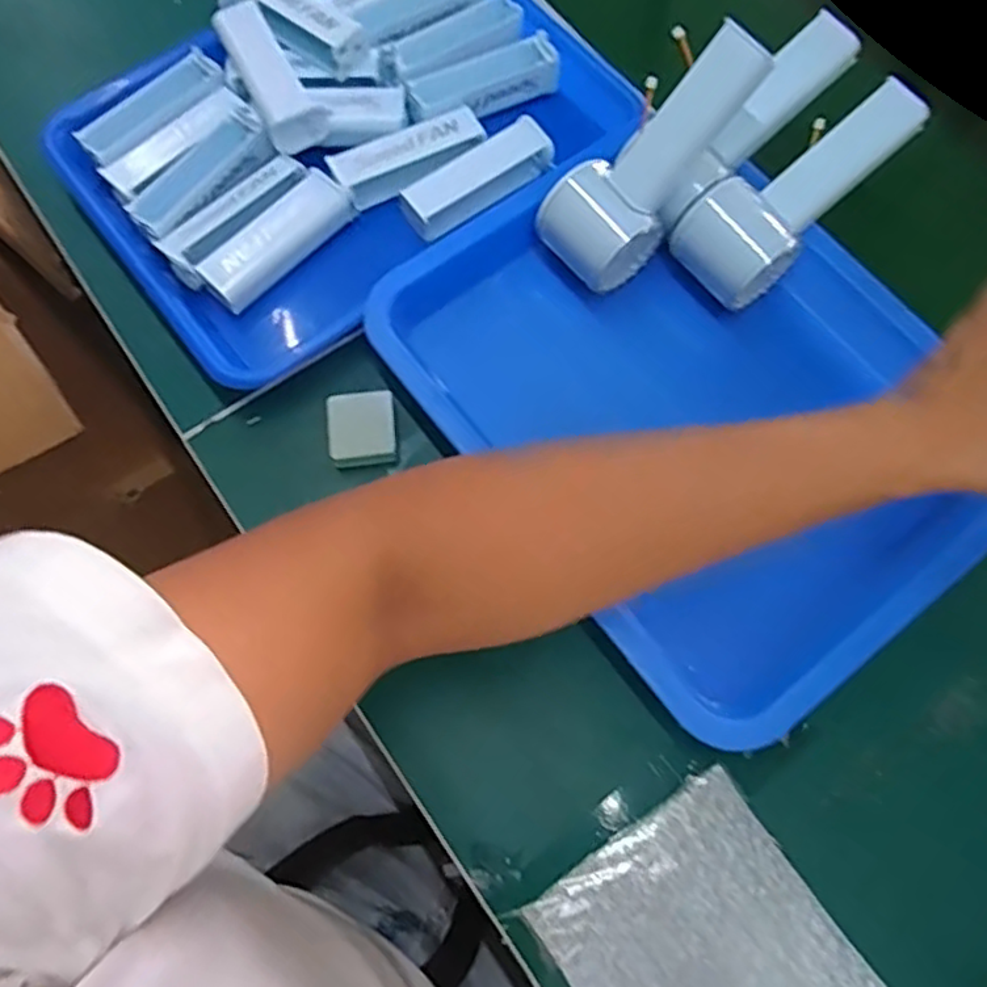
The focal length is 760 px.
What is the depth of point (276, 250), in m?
0.467
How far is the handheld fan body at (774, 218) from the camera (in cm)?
46.0
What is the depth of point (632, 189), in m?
0.418
